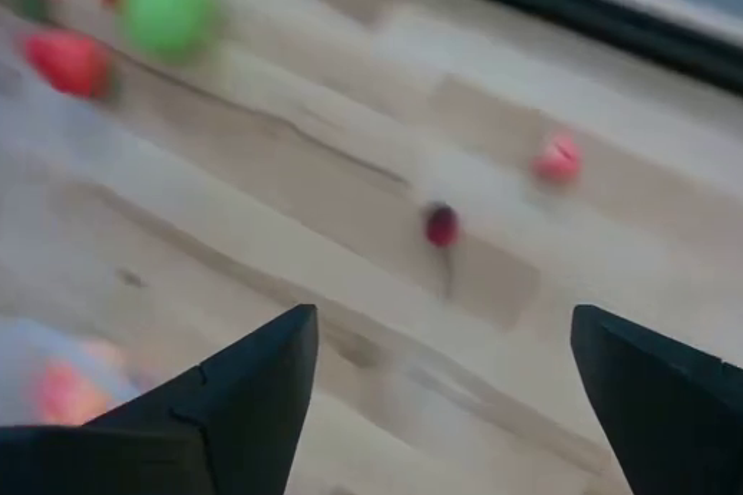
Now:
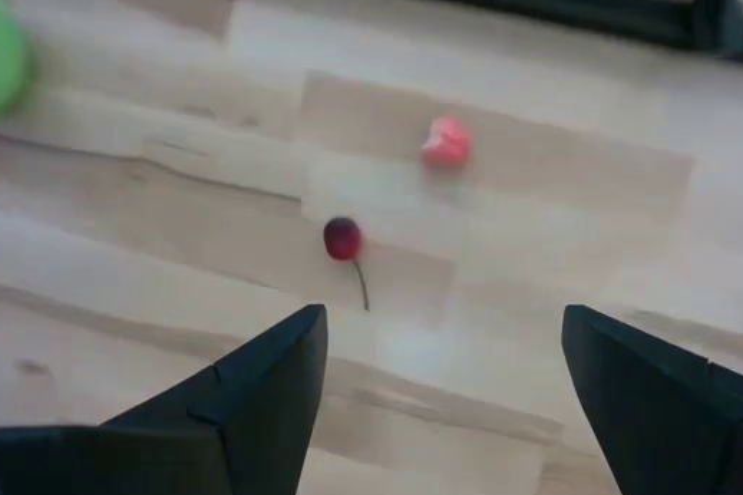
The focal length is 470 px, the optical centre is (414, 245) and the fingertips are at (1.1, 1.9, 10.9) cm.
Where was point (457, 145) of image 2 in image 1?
[571, 160]
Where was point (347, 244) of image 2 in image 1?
[444, 232]
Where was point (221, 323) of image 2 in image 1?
[309, 278]
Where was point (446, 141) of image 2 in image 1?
[562, 154]
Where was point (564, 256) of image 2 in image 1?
[651, 287]
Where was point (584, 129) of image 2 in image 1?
[694, 174]
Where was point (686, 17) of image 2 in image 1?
out of view
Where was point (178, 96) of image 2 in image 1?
[324, 71]
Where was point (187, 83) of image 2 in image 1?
[334, 62]
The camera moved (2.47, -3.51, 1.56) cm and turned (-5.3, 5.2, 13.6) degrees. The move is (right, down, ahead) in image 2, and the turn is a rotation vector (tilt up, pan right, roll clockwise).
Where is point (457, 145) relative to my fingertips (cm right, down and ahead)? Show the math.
In image 1: (571, 160)
Lens distortion: small
Corrected for the turn = (571, 160) rotated by (5.3, -5.2, -13.6) degrees = (499, 87)
Parallax in y = 87 - 145 = -58 px
Pixels from centre = 87 - 245 = -158 px
Depth = (focal length * move down - pixels from centre * move ahead) / parallax = (470 * (-3.51) - (-158) * 1.56) / (-58) = (-1649.7 - (-246.48)) / (-58) = -1403.22 / (-58) = 24.2 cm
Right of the camera = (x - centre x) * depth / focal length = (457 - 414) * 24.2 / 470 = 2.2 cm
Down from the camera = (y - centre y) * depth / focal length = (145 - 245) * 24.2 / 470 = -5.1 cm
Offset = (right, down, depth) - fingertips = (2.2, -5.1, 24.2) - (1.1, 1.9, 10.9) = (1.1, -7.0, 13.3) cm
Between the fingers? no
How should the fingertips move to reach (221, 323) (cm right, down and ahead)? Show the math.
In image 1: (309, 278)
Lens distortion: small
Corrected for the turn = (309, 278) rotated by (5.3, -5.2, -13.6) degrees = (270, 264)
Parallax in y = 264 - 323 = -59 px
Pixels from centre = 264 - 245 = 19 px
Depth = (focal length * move down - pixels from centre * move ahead) / parallax = (470 * (-3.51) - 19 * 1.56) / (-59) = (-1649.7 - 29.64) / (-59) = -1679.34 / (-59) = 28.5 cm
Right of the camera = (x - centre x) * depth / focal length = (221 - 414) * 28.5 / 470 = -11.7 cm
Down from the camera = (y - centre y) * depth / focal length = (323 - 245) * 28.5 / 470 = 4.7 cm
Offset = (right, down, depth) - fingertips = (-11.7, 4.7, 28.5) - (1.1, 1.9, 10.9) = (-12.8, 2.8, 17.6) cm
Between the fingers? no
